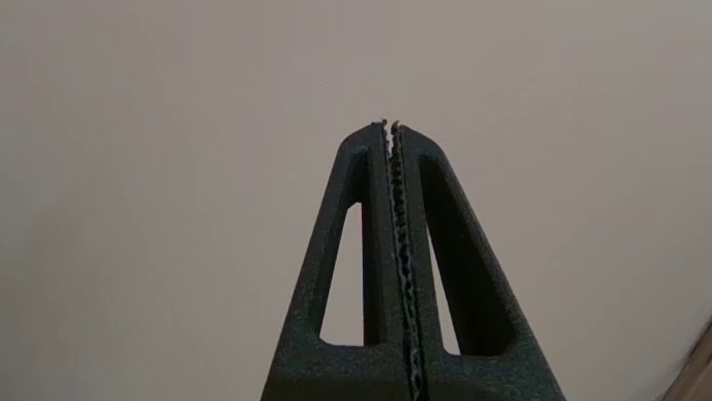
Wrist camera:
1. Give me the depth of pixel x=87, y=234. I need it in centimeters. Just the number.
50.6
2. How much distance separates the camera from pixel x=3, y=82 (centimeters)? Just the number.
40.6
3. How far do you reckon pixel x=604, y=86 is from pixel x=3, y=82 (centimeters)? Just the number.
38.5
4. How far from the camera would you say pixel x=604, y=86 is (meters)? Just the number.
0.442
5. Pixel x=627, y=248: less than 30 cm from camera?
no
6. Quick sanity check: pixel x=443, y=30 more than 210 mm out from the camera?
yes
